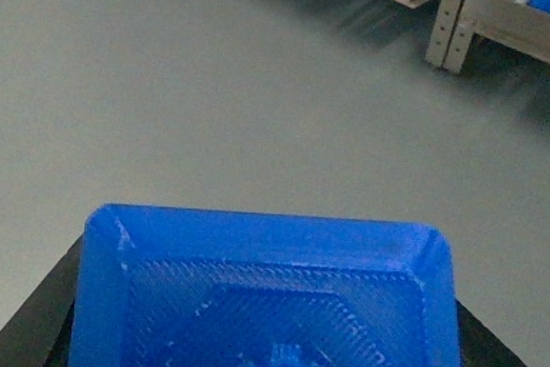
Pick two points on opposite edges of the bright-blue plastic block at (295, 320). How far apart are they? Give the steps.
Actual size ≈ 4.5 cm
Edge pixels: (73, 320), (457, 320)
Size in the image = 457 − 73 = 384 px
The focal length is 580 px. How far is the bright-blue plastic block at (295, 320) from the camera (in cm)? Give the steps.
Depth = focal length × actual size ÷ size in the image = 580 × 4.5 ÷ 384 = 6.8 cm
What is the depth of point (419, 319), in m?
0.064
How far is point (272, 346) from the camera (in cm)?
6.3
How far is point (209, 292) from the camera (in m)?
0.064
